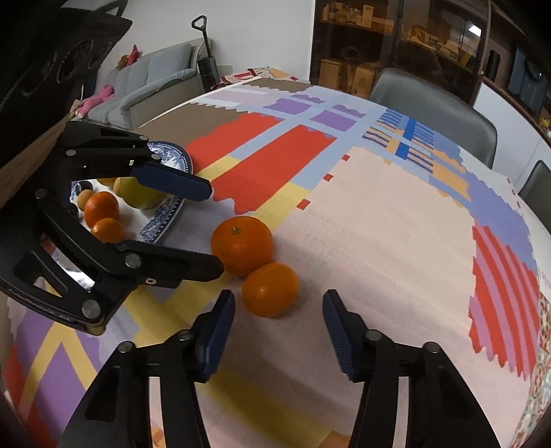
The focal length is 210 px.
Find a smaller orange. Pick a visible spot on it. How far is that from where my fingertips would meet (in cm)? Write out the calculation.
Where the fingertips would meet: at (280, 296), depth ≈ 12.9 cm
Smaller orange: at (270, 289), depth ≈ 11.3 cm
Ahead = object depth - fingertip depth = 11.3 - 12.9 = -1.6 cm
Right of the fingertips ≈ -0.5 cm
Down from the fingertips ≈ -0.8 cm
Total distance = √(ahead² + right² + down²) = √((-1.6)² + (-0.5)² + (-0.8)²) = 1.9 cm
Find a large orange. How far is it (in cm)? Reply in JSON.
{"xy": [241, 241], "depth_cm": 12.5}
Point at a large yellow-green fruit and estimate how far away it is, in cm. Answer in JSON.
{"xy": [138, 196], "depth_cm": 15.0}
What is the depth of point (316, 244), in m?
0.162
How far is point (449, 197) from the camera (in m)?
0.206
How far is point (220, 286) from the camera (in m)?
0.140
